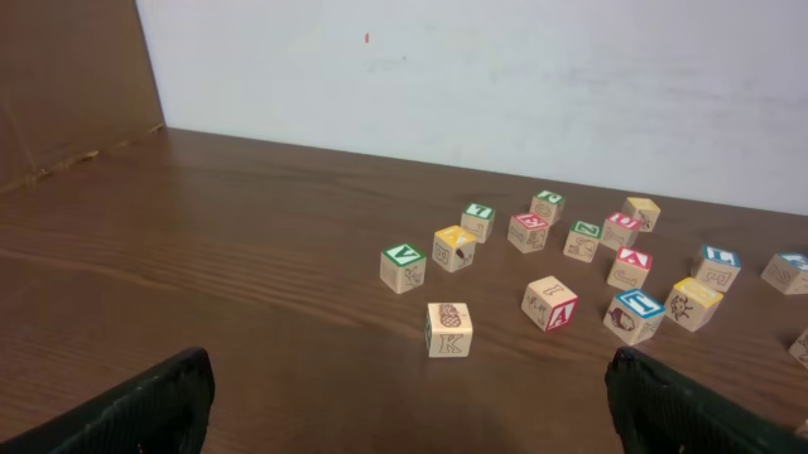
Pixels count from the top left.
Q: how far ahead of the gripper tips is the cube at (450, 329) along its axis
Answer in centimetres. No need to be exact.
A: 16 centimeters
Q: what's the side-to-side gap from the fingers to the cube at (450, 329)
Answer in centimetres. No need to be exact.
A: right 3 centimeters
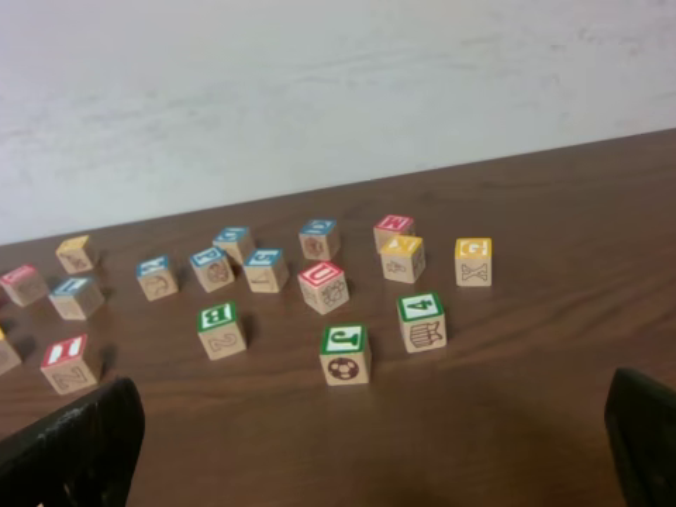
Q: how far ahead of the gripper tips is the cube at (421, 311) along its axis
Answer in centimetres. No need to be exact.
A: 21 centimeters
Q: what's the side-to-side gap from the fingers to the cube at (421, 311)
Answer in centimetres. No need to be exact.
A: right 4 centimeters
